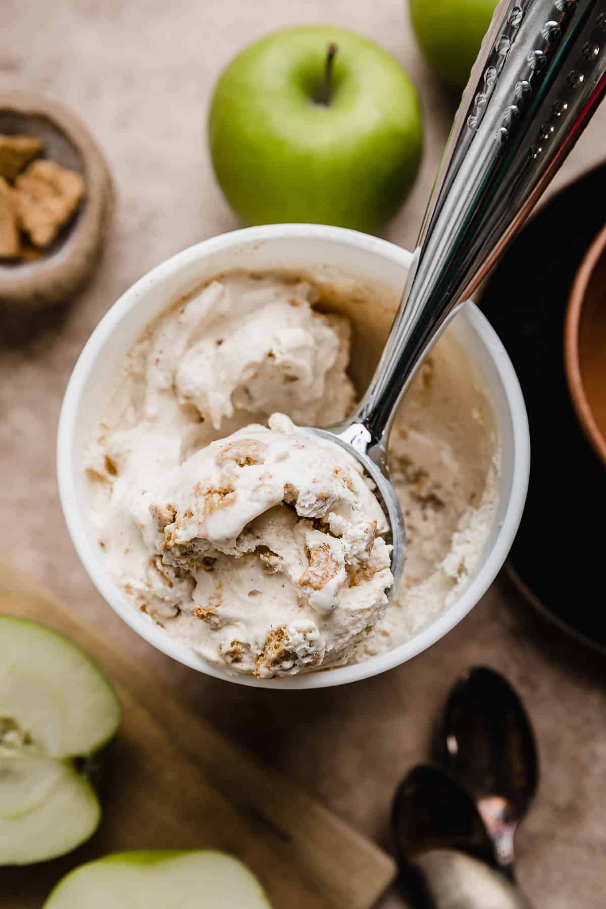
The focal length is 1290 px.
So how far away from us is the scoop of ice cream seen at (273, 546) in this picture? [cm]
Around 33.8 cm.

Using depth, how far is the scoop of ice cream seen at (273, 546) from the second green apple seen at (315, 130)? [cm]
Around 14.2 cm.

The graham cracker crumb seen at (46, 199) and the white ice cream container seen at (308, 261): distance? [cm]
Around 10.9 cm.

